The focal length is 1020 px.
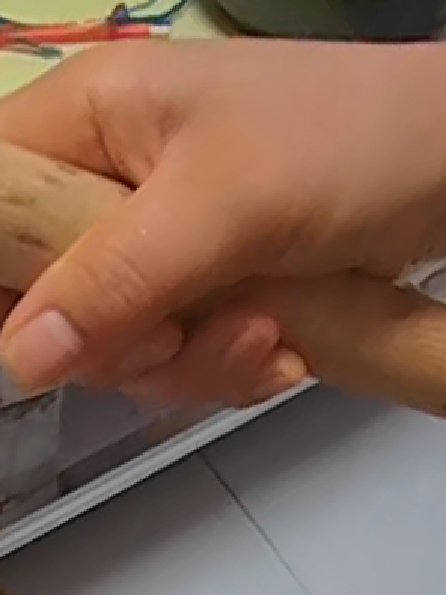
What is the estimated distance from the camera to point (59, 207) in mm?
207

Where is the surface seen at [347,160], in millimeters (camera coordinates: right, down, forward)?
(25, -28, 212)

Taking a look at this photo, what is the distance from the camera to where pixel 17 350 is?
201 millimetres

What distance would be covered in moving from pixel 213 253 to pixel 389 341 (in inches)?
2.45

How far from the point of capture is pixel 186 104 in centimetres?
21.0

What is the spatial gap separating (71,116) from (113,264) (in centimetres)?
3.8

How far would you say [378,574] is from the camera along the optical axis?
149.0 centimetres

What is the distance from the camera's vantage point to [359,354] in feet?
0.79

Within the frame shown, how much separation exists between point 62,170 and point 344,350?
3.06 inches

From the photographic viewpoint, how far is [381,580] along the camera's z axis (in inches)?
58.80

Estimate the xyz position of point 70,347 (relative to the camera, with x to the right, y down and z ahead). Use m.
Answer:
(-0.030, 0.010, 0.201)

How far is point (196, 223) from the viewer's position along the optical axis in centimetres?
19.7

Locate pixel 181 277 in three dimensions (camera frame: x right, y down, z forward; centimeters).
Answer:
(-0.8, -0.4, 19.7)

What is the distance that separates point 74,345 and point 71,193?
32 millimetres

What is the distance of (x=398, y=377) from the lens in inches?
9.64

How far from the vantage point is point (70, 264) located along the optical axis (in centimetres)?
19.8

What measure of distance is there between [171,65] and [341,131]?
1.50 inches

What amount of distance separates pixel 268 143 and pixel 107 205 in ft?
0.12
